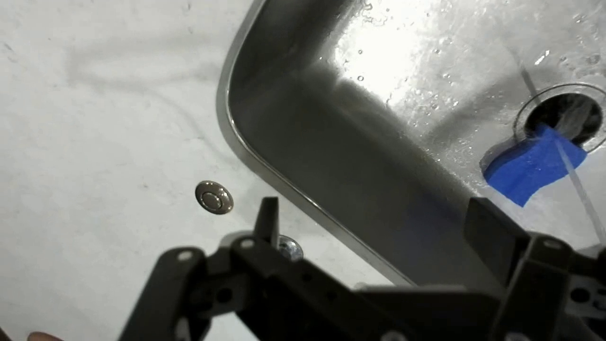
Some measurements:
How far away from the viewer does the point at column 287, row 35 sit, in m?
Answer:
0.382 meters
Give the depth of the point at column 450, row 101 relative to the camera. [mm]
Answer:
513 millimeters
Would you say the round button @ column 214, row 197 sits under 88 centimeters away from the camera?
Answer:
yes
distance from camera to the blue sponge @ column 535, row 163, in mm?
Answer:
528 millimeters
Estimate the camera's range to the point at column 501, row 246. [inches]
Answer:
5.2 inches
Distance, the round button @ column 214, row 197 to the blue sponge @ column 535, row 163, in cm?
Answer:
47.3 centimeters
